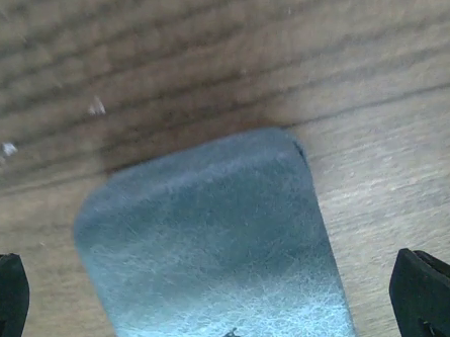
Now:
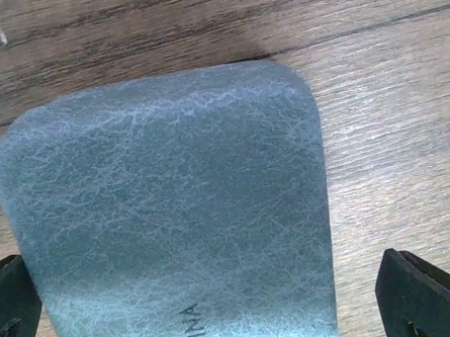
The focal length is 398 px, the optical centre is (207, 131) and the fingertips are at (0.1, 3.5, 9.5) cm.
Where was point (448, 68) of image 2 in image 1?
out of view
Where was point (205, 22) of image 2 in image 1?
[256, 98]
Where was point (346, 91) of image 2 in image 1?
[368, 151]
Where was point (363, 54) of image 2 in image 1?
[382, 121]
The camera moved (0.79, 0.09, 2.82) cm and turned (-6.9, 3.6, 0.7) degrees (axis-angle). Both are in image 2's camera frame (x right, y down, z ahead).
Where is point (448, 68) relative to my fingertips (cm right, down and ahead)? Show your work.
Same point in image 1: out of view, so can't triangulate
Estimated depth ≈ 10.9 cm
Right of the camera = (x - centre x) × depth / focal length = (448 - 207) × 10.9 / 398 = 6.6 cm
Down from the camera = (y - centre y) × depth / focal length = (68 - 131) × 10.9 / 398 = -1.7 cm
Offset = (right, down, depth) - fingertips = (6.6, -1.7, 10.9) - (0.1, 3.5, 9.5) = (6.5, -5.2, 1.4) cm
Is that point where the fingertips would close? no
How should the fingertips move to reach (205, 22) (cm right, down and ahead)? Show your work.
Same point in image 1: (256, 98)
Lens distortion: small
Without the rotation = (256, 98) rotated by (6.9, -3.6, -0.7) degrees = (231, 49)
Disparity in y = 49 - 22 = 27 px
Pixels from centre = 49 - 131 = -82 px
Depth = (focal length × move down - pixels from centre × move ahead) / disparity = (398 × 0.09 - (-82) × 2.82) / 27 = (35.82 - (-231.24)) / 27 = 267.06 / 27 = 9.9 cm
Right of the camera = (x - centre x) × depth / focal length = (205 - 207) × 9.9 / 398 = 0.0 cm
Down from the camera = (y - centre y) × depth / focal length = (22 - 131) × 9.9 / 398 = -2.7 cm
Offset = (right, down, depth) - fingertips = (0.0, -2.7, 9.9) - (0.1, 3.5, 9.5) = (-0.1, -6.2, 0.4) cm
Is that point where the fingertips would close? no
